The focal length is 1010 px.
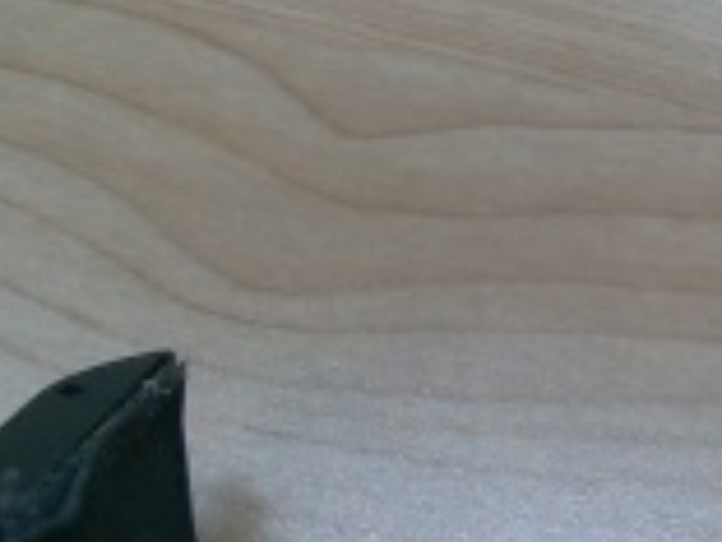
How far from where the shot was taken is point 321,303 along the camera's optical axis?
0.143 meters

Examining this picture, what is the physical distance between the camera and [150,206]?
0.507 ft

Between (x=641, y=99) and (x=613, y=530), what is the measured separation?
2.73 inches

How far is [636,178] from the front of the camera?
0.147 metres

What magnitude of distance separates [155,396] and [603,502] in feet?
0.201

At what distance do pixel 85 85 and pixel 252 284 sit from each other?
4.7 centimetres

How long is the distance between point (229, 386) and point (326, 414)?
13 mm

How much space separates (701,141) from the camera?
0.491 feet

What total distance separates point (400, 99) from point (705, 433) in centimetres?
7.0

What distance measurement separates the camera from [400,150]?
0.155m

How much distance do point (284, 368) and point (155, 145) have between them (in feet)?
0.144

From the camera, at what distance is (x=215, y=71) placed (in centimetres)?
16.7

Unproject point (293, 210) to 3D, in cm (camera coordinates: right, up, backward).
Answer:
(-0.9, 0.9, -15.1)

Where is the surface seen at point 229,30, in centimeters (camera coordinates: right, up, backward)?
(-2.1, 3.9, -17.2)

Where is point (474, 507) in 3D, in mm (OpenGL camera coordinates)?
(14, -30, -125)

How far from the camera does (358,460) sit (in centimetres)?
13.0

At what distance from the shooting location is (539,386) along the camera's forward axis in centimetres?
13.2

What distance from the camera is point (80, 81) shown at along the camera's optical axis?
168mm
